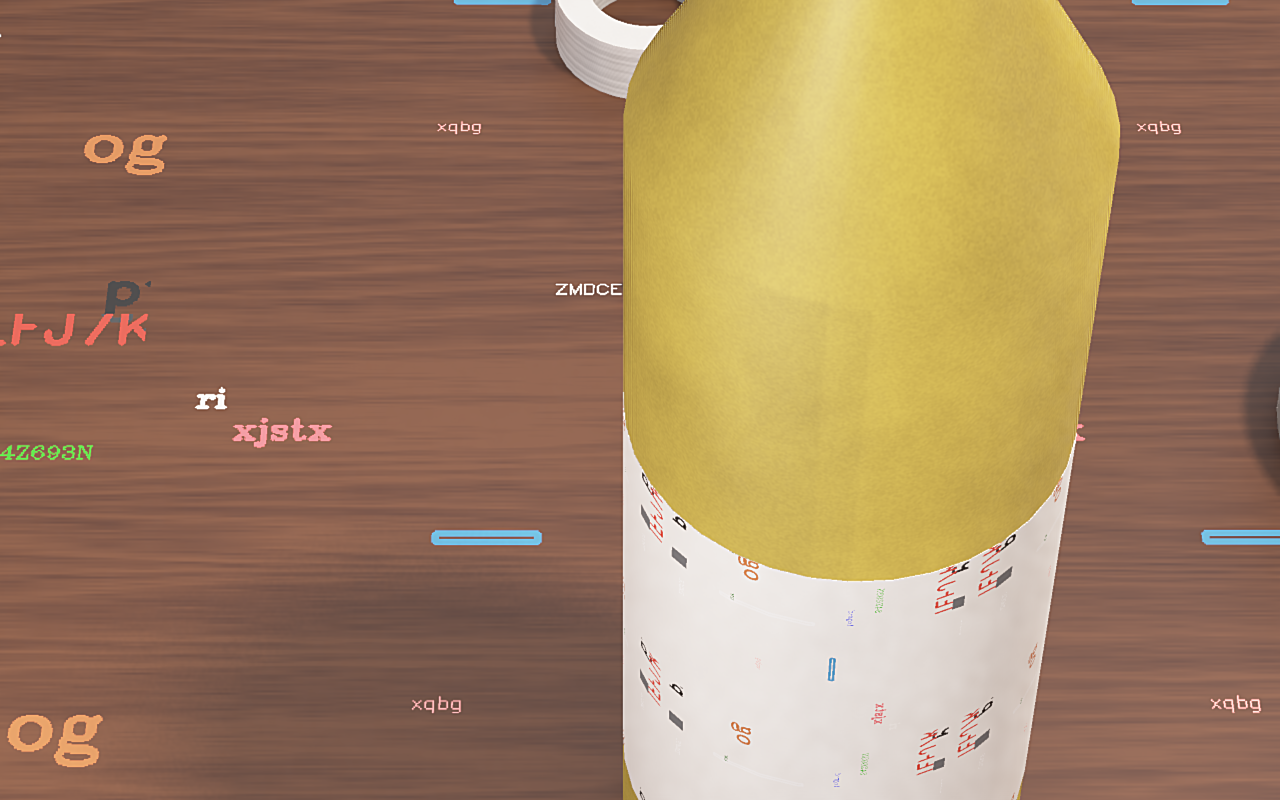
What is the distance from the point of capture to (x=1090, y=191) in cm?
62.0

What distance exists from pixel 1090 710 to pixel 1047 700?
1.0 centimetres

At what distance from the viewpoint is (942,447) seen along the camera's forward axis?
64.0 centimetres

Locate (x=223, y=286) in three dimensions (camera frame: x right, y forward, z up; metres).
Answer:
(-0.107, 0.920, 0.029)

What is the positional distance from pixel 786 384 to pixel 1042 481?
0.07 m

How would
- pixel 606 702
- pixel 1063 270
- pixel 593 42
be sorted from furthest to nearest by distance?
1. pixel 593 42
2. pixel 606 702
3. pixel 1063 270

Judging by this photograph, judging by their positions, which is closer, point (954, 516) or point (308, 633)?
point (954, 516)

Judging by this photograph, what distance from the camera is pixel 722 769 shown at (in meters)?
0.73

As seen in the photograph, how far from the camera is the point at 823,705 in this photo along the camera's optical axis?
699mm

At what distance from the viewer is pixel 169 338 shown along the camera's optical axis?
909 millimetres

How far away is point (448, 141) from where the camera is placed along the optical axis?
0.95 m

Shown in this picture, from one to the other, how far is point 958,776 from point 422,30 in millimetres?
330

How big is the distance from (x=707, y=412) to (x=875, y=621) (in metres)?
0.06

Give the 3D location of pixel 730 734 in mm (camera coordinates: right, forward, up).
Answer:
(18, 717, -67)

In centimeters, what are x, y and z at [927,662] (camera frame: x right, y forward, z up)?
(5.5, 69.2, -5.1)

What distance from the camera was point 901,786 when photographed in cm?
72.3

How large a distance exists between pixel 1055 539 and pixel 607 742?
0.17 m

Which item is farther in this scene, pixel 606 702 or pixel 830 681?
pixel 606 702

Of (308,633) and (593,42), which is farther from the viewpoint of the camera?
(593,42)

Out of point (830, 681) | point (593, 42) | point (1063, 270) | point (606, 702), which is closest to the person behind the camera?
point (1063, 270)

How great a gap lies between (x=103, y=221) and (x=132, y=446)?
77 millimetres

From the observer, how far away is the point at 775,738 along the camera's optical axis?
711 millimetres

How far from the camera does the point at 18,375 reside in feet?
2.96
